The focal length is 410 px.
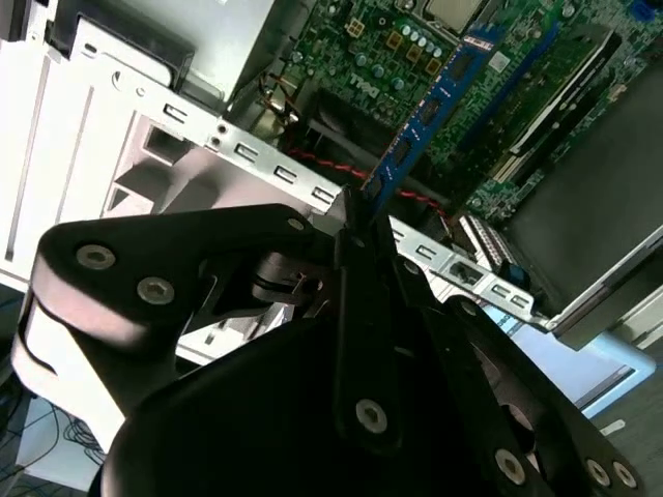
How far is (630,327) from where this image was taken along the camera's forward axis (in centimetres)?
47.4

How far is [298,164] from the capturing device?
207 mm

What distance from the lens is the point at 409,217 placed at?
22.9cm

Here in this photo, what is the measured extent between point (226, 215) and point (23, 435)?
7.356ft

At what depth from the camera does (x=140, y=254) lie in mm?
81

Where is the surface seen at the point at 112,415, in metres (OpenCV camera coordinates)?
(-0.037, 0.029, 0.068)

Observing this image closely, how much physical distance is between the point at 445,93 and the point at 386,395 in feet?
0.354

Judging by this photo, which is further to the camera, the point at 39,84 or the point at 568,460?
the point at 39,84

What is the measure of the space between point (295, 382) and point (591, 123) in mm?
370

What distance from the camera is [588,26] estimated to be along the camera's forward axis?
272mm

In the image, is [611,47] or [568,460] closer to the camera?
[568,460]

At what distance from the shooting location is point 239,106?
23.7cm

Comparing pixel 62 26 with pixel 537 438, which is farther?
pixel 62 26

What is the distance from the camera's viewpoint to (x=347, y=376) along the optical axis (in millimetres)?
72

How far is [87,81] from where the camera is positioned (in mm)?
189

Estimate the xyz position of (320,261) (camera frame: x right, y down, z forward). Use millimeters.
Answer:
(-3, 5, 117)

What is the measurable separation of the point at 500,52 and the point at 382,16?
96mm
